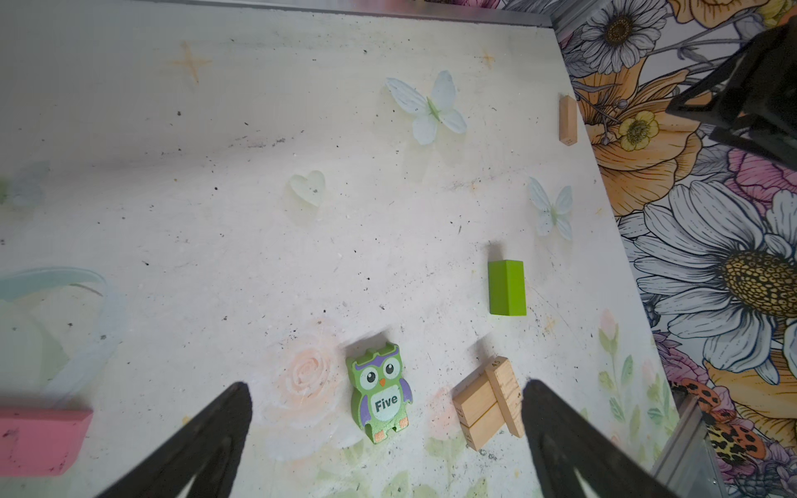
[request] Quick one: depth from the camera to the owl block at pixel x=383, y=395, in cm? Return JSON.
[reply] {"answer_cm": 25}
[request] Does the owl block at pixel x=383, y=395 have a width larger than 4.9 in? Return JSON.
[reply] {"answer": false}
